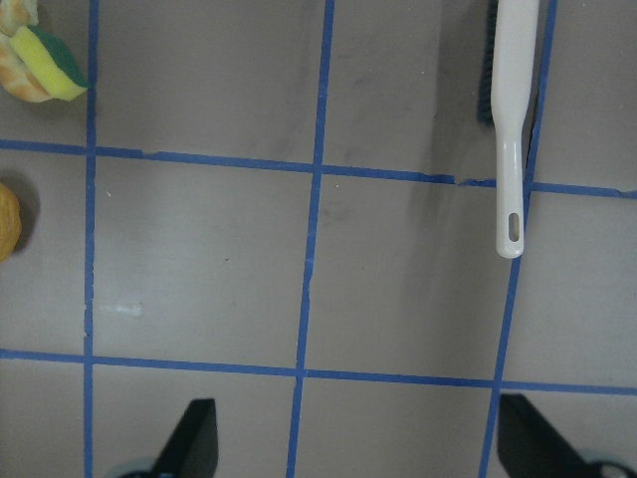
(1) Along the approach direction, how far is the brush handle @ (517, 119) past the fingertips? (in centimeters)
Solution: The fingertips would come level with the brush handle @ (517, 119) after a forward move of 30.8 cm.
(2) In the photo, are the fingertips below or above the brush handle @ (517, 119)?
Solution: The fingertips appear below the brush handle @ (517, 119) in the photo.
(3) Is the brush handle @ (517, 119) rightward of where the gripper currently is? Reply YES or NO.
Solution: YES
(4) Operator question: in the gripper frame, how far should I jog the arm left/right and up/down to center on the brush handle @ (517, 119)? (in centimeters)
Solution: To center the brush handle @ (517, 119) on the tool axis, the gripper moves 17.6 cm to the right and 14.5 cm up.
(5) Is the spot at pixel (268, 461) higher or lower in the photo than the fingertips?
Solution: In the photo, the spot at pixel (268, 461) appears lower than the fingertips.
